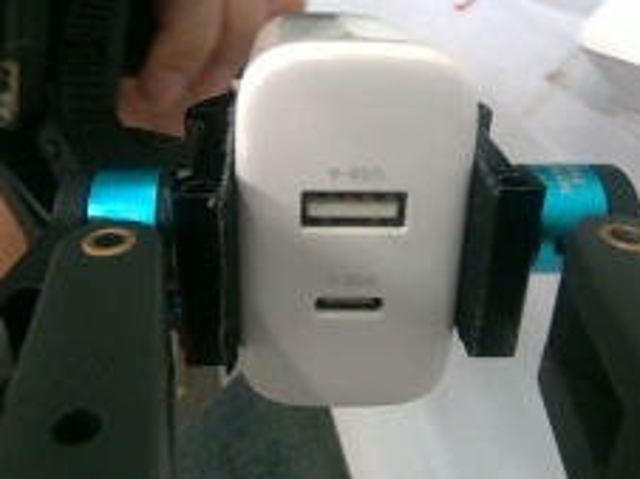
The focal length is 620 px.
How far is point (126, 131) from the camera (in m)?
0.163
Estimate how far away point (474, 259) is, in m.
0.091
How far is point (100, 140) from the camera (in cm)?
15.6
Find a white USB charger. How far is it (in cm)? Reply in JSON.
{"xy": [349, 120], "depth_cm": 8.7}
